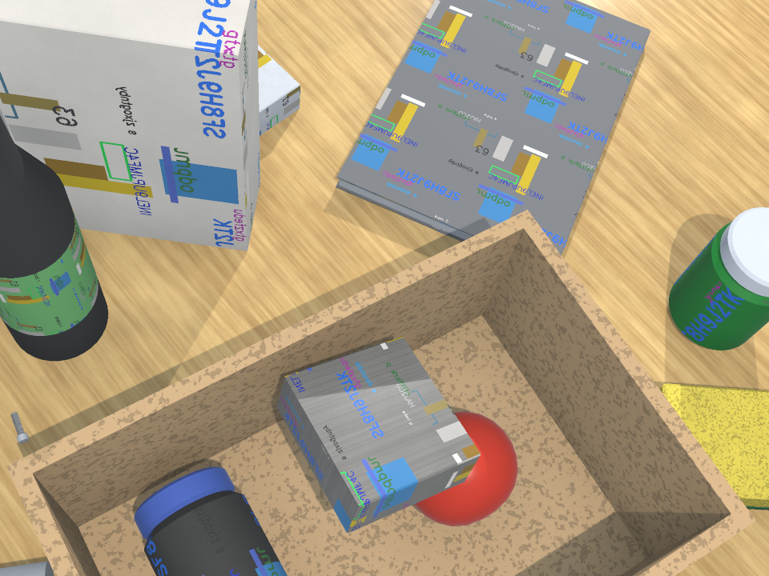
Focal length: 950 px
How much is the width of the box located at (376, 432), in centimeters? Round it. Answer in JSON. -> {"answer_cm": 8}
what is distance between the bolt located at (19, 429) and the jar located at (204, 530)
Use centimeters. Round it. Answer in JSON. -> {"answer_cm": 15}
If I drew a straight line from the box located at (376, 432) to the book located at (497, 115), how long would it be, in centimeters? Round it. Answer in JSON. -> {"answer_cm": 30}
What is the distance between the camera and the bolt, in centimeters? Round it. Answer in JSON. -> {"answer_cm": 56}
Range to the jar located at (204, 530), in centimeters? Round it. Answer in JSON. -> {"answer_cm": 49}
